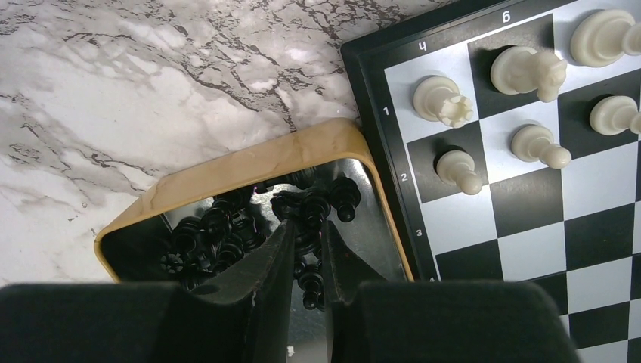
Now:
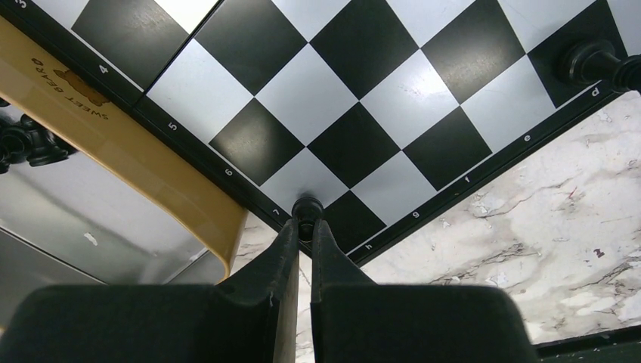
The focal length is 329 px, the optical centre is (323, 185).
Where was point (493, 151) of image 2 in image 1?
out of view
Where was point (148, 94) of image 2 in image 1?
hidden
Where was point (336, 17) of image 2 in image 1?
[594, 309]
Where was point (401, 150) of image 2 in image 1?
out of view
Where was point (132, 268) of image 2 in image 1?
out of view
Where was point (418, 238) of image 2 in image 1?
out of view
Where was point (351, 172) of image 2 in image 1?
out of view
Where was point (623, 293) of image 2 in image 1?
out of view
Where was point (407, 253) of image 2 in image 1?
out of view
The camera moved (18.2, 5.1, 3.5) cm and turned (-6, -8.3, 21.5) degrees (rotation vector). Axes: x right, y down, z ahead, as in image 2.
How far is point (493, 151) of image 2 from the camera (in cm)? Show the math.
Match in image 1: out of view, so can't triangulate
Estimated depth ≈ 15.5 cm
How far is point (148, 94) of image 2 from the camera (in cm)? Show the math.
Match in image 1: hidden, so can't triangulate
Estimated depth ≈ 13.7 cm
